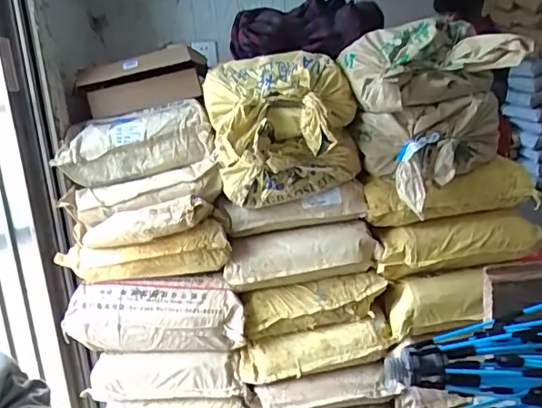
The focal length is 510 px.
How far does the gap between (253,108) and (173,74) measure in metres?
0.325

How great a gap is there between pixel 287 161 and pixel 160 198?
1.123ft

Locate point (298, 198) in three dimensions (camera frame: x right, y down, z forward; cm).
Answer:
(7.0, -1.5, 128.8)

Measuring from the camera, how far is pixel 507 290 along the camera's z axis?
0.365m

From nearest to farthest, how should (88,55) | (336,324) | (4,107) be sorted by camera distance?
1. (4,107)
2. (336,324)
3. (88,55)

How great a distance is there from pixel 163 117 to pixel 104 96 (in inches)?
8.48

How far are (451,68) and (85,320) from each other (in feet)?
3.638

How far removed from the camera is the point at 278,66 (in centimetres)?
125.2

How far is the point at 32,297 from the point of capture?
1.310 metres

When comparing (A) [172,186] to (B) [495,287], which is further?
(A) [172,186]

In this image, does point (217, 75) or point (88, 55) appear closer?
point (217, 75)

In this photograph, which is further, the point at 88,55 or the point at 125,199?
the point at 88,55

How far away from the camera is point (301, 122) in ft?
4.001

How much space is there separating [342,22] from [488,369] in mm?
1109

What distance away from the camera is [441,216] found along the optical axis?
1.328 m

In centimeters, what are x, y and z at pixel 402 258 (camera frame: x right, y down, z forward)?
(33.5, 13.8, 129.2)

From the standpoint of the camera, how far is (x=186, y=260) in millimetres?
1271

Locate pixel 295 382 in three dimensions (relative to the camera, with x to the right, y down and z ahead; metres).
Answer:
(0.064, 0.469, 1.339)

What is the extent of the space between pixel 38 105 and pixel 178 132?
1.133 feet

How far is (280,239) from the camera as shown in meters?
1.331

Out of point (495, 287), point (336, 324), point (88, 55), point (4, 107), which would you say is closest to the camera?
point (495, 287)

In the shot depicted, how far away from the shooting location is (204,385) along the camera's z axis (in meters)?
1.347

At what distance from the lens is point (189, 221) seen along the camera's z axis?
4.118 feet
